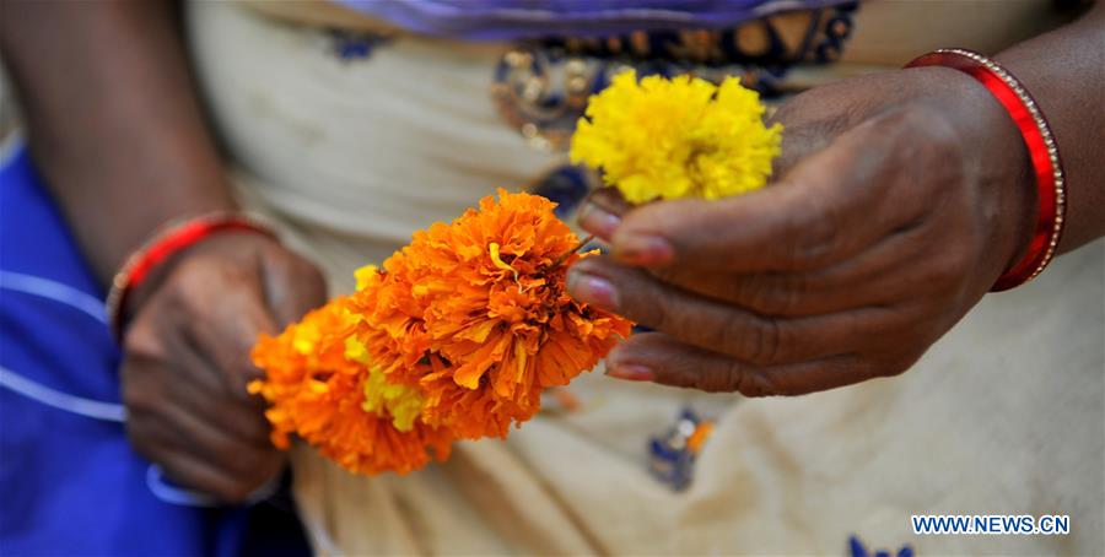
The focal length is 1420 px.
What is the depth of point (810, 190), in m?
0.41
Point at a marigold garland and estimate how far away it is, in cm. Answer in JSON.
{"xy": [438, 341], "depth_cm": 45.0}
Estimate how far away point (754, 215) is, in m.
0.40
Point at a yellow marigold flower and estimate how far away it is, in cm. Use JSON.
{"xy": [677, 138], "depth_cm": 40.7}
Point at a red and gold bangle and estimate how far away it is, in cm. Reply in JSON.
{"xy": [1036, 153], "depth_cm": 45.6}
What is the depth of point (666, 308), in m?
0.43
